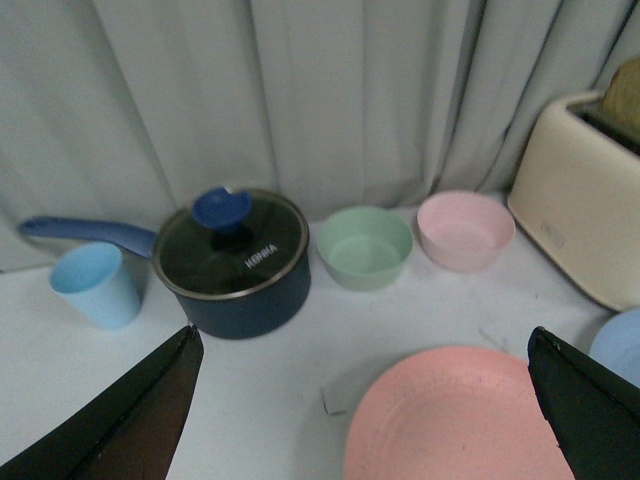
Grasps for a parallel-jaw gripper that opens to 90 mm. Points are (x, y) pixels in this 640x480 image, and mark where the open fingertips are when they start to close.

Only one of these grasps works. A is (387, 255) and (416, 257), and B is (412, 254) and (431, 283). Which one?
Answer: A

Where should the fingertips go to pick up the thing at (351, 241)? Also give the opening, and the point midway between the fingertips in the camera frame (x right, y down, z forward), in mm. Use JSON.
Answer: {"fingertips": [[359, 271], [367, 309]], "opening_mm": 57, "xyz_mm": [51, 51, 470]}

